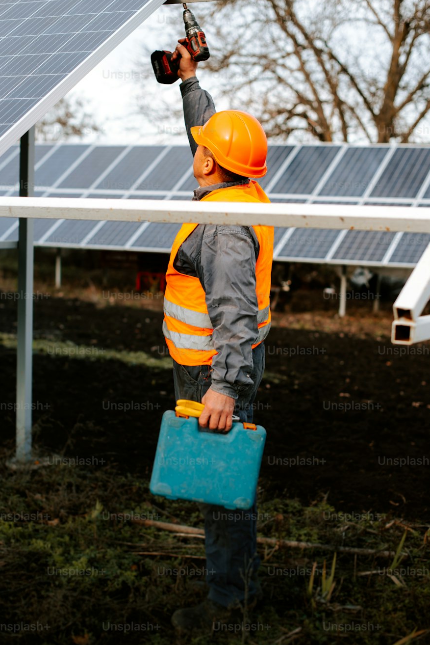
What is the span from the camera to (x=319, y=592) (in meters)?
3.54

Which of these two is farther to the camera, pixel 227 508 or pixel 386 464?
pixel 386 464

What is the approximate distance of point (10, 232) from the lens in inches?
569

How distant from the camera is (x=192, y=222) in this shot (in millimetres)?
2102

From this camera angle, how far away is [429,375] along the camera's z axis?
8309 mm

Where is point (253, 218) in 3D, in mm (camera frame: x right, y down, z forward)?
(111, -297, 2052)

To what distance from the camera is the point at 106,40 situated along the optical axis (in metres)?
3.18

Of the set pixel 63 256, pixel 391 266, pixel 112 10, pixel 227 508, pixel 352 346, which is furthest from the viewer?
pixel 63 256

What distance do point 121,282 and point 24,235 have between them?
10.5m

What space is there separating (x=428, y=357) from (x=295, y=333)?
2065 mm

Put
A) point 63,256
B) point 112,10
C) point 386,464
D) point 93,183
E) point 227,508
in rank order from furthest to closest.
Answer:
point 63,256
point 93,183
point 386,464
point 112,10
point 227,508

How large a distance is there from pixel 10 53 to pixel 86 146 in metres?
13.5

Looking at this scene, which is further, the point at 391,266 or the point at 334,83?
the point at 334,83

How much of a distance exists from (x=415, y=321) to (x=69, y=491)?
341 centimetres

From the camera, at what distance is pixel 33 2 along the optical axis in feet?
13.2

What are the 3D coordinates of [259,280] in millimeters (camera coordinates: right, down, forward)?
(188, -177, 3027)

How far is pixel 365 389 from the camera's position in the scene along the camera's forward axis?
296 inches

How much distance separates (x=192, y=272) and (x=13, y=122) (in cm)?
92

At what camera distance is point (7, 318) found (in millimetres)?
11514

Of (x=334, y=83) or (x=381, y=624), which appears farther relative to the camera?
(x=334, y=83)

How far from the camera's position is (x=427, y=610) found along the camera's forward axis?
3.32 m

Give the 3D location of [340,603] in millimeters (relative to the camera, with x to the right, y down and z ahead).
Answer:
(605, 1351, 3475)

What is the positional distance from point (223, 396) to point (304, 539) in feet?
5.59
